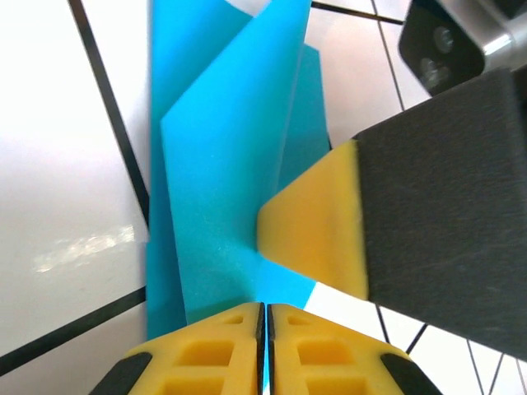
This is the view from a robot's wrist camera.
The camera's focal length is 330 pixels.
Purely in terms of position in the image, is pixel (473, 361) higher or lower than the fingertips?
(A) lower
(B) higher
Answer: (A) lower
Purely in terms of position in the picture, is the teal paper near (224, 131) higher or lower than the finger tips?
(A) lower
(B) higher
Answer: (B) higher
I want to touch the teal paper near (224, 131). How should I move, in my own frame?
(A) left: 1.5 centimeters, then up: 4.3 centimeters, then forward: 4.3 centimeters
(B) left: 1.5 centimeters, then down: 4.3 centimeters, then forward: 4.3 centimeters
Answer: (A) left: 1.5 centimeters, then up: 4.3 centimeters, then forward: 4.3 centimeters
